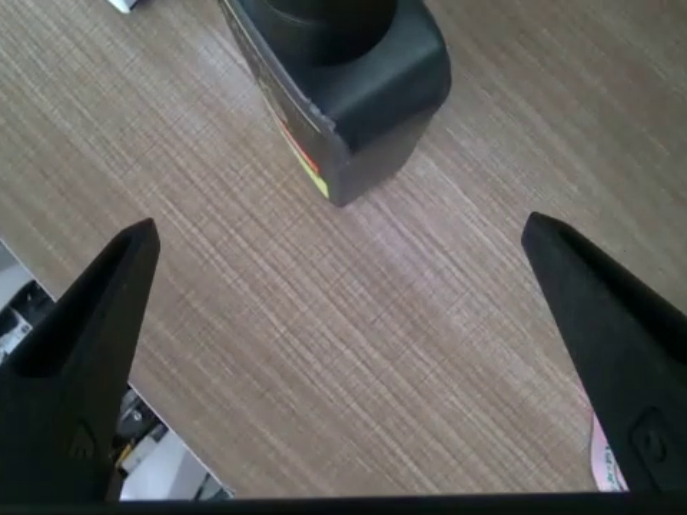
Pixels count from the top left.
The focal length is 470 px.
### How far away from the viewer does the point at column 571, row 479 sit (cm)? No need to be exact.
That's 19 cm.

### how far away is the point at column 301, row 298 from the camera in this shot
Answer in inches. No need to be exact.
About 7 in from the camera.

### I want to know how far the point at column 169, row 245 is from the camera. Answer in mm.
Approximately 189 mm.

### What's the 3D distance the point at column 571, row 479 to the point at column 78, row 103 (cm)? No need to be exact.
About 25 cm, straight-line.

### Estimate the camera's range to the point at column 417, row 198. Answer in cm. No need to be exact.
19 cm.

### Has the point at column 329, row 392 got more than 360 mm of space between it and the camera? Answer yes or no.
no

